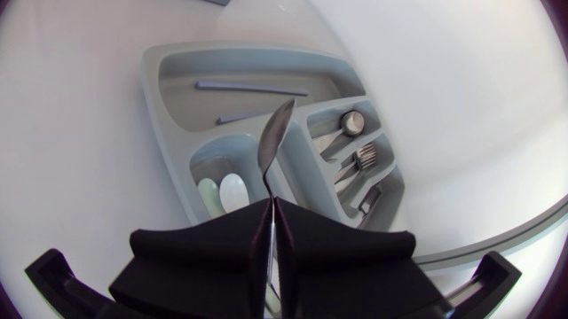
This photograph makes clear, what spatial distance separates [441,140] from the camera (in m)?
0.479

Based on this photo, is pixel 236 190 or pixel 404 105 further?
pixel 404 105

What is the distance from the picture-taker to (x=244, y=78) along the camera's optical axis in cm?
22.5

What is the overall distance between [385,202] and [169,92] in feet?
1.175

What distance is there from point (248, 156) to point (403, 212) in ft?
1.664

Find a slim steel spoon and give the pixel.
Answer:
(276, 133)

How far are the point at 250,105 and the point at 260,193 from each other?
0.103 metres

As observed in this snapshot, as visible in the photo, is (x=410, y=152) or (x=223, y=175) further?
(x=410, y=152)

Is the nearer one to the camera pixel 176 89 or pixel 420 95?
pixel 176 89

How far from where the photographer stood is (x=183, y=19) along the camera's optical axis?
19.4 centimetres

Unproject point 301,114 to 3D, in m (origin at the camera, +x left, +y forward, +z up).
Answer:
(-0.025, 0.192, 0.033)

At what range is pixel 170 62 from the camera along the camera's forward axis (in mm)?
139

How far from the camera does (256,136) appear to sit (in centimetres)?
15.4

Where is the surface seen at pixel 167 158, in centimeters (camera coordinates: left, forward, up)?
(6.8, 11.4, -0.6)

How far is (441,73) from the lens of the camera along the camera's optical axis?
0.419 meters

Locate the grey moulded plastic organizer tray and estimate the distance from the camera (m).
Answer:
(153, 89), 0.118 m

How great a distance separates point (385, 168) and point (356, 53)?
455 millimetres

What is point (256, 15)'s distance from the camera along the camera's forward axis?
304 millimetres

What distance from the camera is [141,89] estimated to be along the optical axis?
14.1 cm
